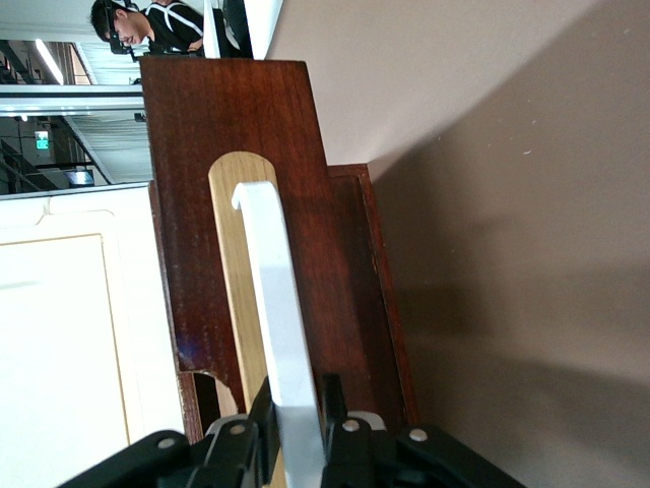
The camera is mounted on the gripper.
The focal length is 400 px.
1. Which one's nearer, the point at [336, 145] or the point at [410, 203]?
point at [410, 203]
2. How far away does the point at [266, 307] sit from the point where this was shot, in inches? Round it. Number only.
5
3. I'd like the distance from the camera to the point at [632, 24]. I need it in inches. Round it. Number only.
6
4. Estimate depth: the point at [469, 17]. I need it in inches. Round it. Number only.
9
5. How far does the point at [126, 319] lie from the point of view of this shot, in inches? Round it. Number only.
12
